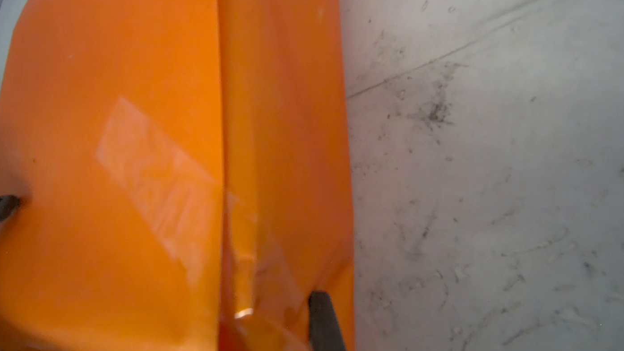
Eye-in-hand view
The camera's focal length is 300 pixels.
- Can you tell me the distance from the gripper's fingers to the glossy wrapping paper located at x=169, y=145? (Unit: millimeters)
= 63
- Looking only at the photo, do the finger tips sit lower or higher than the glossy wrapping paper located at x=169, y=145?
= lower
